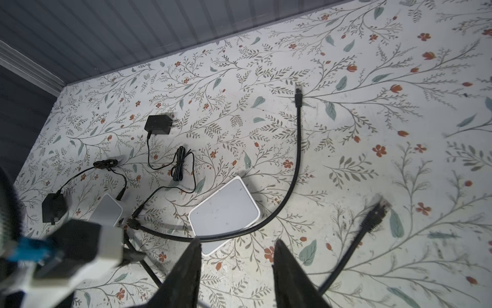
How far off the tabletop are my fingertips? 17.6 cm.
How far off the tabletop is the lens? 27.7 cm.
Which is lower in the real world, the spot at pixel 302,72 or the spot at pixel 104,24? The spot at pixel 302,72.
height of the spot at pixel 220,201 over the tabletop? 2.2 cm.
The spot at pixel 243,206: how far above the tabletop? 2.2 cm.
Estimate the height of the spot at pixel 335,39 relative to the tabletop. 0.0 cm.
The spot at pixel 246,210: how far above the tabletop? 2.2 cm.
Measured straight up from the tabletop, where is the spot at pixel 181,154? 1.5 cm.
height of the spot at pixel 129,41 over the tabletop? 4.3 cm.
